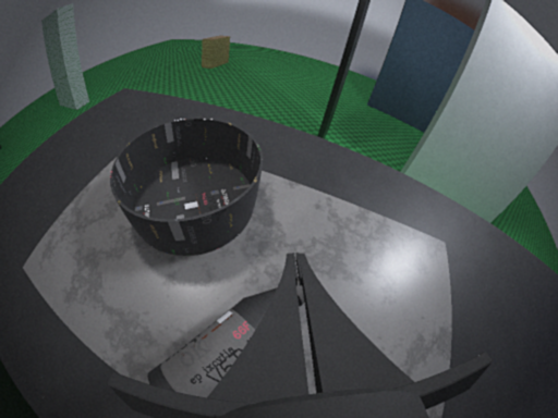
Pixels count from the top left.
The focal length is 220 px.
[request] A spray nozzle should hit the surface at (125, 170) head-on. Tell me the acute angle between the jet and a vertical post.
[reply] 88°
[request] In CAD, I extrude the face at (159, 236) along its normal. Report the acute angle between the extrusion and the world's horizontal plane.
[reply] 2°
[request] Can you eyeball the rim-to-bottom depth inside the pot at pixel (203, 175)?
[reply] 67 millimetres
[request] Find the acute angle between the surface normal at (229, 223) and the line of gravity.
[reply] 88°
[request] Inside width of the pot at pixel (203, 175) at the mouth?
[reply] 170 millimetres
